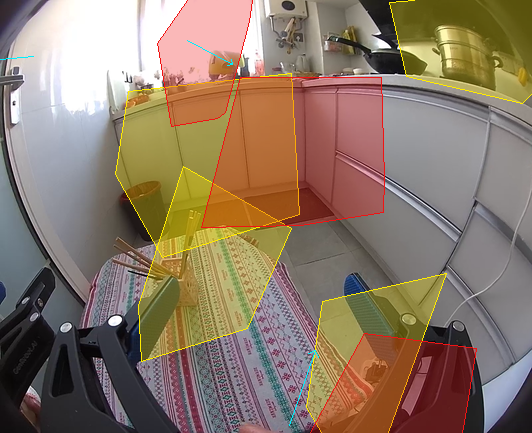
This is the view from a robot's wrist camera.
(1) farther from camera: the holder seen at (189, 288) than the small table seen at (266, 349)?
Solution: Yes.
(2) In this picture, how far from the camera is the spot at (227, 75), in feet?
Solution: 4.2ft.
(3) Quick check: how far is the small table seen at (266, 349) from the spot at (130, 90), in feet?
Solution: 5.8ft.
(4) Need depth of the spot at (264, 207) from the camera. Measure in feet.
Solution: 4.3ft.
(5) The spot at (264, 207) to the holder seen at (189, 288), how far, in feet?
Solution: 3.1ft.
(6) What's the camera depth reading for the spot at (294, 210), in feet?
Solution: 4.1ft.
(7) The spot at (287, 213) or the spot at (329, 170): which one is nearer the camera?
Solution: The spot at (329, 170).
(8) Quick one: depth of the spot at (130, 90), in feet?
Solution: 3.5ft.
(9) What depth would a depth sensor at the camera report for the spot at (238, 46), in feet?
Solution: 4.2ft.
